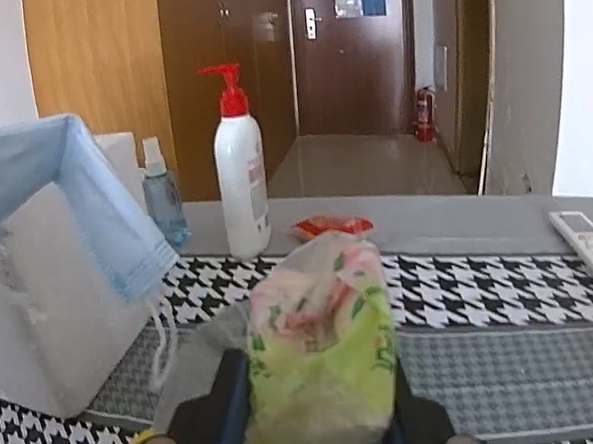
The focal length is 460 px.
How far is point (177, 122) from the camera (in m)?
1.535
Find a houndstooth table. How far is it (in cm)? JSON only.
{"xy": [494, 274], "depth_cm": 41.5}
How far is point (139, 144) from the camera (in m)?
1.522
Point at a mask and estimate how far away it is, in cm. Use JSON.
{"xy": [71, 200], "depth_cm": 20.0}
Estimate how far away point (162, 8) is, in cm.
132.7
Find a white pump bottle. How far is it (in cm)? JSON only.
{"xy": [242, 185], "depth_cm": 44.1}
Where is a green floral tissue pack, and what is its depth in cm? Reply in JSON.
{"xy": [320, 356], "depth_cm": 10.2}
